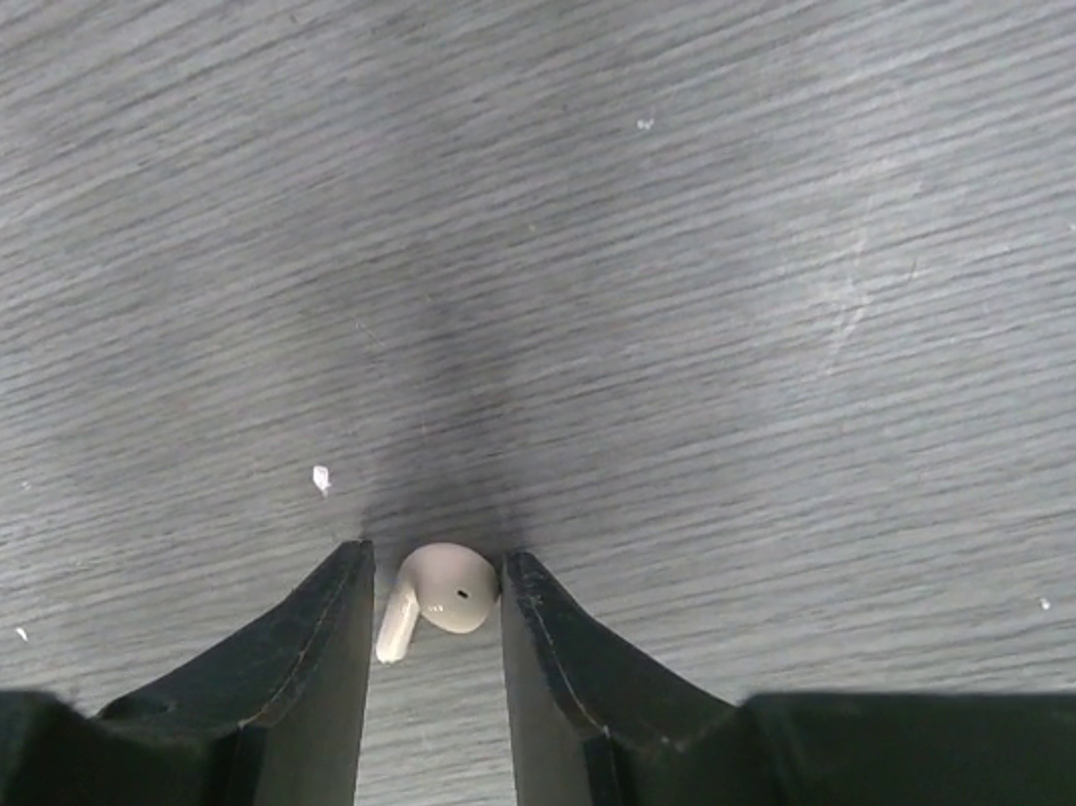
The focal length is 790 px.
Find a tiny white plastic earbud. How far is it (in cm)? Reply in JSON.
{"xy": [449, 587], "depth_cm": 15.0}
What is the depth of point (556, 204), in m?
0.13
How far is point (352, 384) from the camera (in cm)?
14.1
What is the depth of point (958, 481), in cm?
13.5
